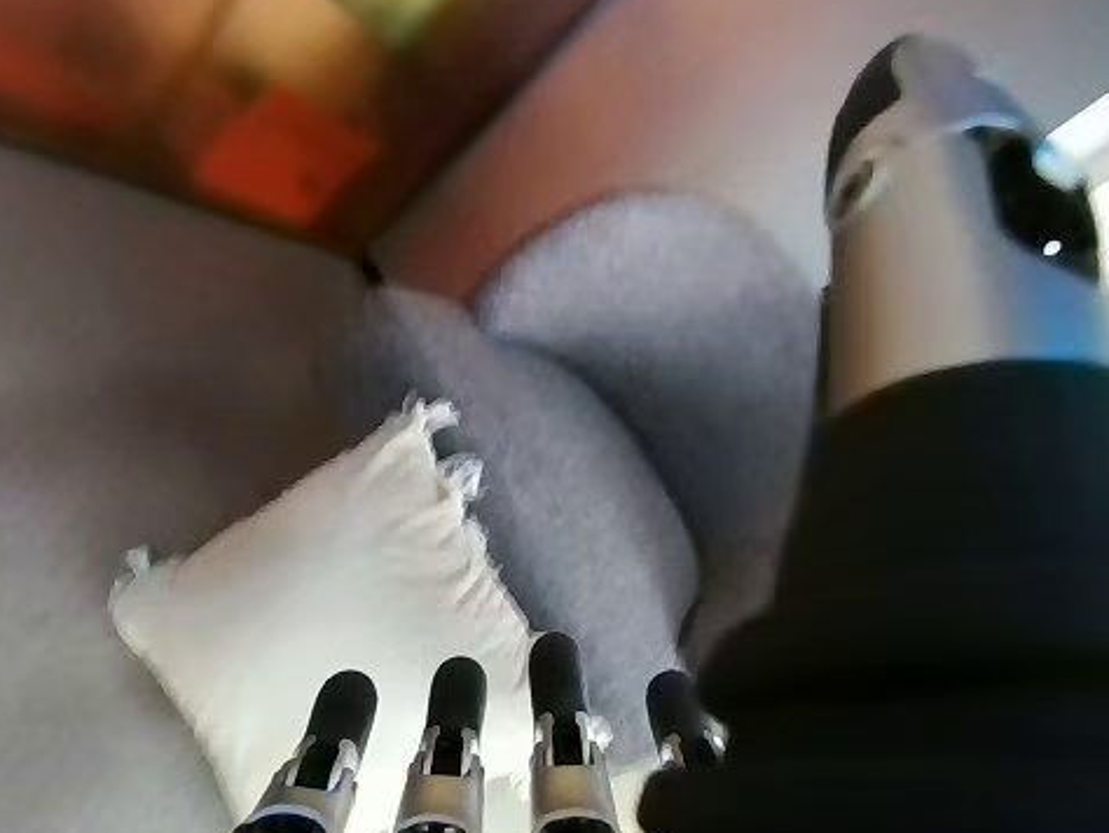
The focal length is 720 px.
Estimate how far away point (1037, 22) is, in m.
1.084
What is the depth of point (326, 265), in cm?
151.4
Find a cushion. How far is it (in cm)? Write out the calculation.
Location: (359, 572)
Endpoints: (202, 743), (497, 579)
Size in the image = √((497 - 202)² + (743 - 579)²) = 338 px
Real size ≈ 32.5 cm
Distance = focal length × real size / size in the image = 720 × 32.5 / 338 = 69.2 cm
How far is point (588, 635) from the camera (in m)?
0.745
